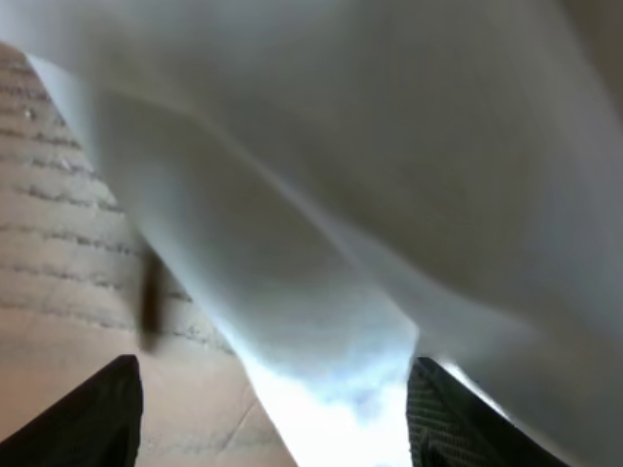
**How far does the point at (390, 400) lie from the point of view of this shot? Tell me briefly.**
Close to 11.3cm.

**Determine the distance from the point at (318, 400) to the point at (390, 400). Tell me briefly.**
About 1.7cm apart.

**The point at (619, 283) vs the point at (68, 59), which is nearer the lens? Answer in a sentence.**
The point at (68, 59) is closest.

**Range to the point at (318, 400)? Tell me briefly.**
About 11.2cm.

